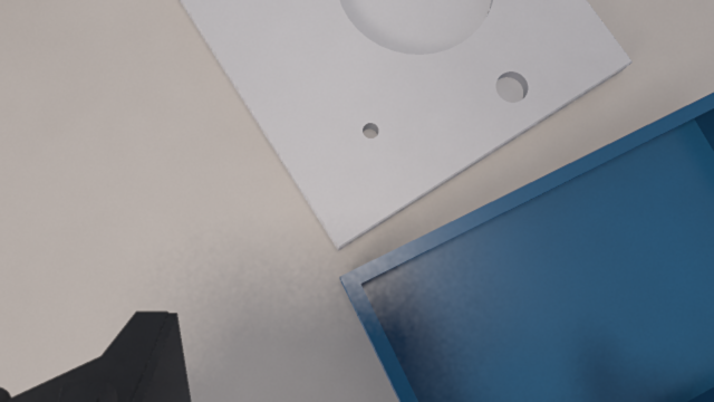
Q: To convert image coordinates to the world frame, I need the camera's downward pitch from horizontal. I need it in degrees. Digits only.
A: 80
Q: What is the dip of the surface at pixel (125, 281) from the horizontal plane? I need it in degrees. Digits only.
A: 0
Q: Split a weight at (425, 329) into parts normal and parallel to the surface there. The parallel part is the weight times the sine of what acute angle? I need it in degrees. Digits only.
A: 0
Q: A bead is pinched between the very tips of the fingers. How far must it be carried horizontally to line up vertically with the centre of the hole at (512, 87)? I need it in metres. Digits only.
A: 0.084
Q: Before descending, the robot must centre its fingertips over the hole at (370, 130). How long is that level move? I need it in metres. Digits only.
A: 0.063
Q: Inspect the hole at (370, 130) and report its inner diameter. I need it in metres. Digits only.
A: 0.005
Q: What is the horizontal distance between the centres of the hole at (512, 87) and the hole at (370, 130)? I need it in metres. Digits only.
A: 0.046
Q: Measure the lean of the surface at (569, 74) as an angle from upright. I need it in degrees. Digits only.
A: 90
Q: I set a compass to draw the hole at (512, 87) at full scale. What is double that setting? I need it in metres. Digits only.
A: 0.010
